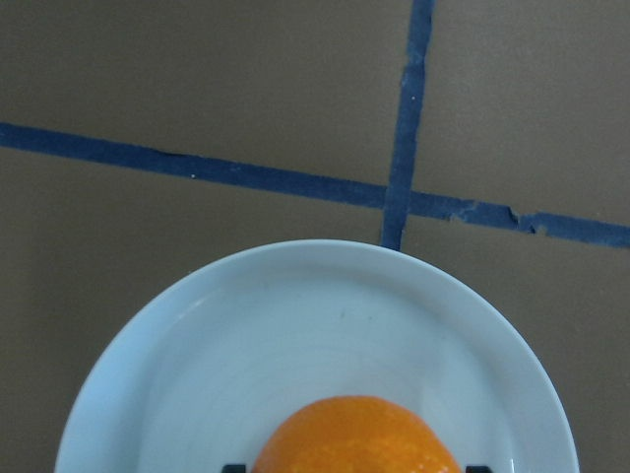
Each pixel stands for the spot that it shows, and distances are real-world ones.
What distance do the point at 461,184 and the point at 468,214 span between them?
0.01 metres

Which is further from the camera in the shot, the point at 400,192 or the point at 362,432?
the point at 400,192

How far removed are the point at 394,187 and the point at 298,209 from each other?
0.04m

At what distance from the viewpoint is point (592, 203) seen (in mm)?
189

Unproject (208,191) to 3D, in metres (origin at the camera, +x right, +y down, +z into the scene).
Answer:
(-0.044, -0.017, 0.184)

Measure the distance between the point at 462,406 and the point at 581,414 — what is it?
5.1 cm

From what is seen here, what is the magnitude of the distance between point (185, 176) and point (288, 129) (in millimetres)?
46

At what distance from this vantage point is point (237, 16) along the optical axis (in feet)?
0.62

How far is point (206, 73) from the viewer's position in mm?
187

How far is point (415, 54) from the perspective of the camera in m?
0.19

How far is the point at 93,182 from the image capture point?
0.18m

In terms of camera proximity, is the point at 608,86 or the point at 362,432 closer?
the point at 362,432

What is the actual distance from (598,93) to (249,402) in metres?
0.19

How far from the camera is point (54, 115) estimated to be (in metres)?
0.18

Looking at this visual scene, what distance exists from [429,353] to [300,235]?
69 mm

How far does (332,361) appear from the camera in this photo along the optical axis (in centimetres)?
18.0

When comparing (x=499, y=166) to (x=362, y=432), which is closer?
(x=362, y=432)

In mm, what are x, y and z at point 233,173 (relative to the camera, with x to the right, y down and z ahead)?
(-34, -25, 186)

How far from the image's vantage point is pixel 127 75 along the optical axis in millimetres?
186

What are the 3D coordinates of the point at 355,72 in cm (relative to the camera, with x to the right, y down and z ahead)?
(1.6, -6.8, 18.9)

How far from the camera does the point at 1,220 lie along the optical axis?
0.18 meters
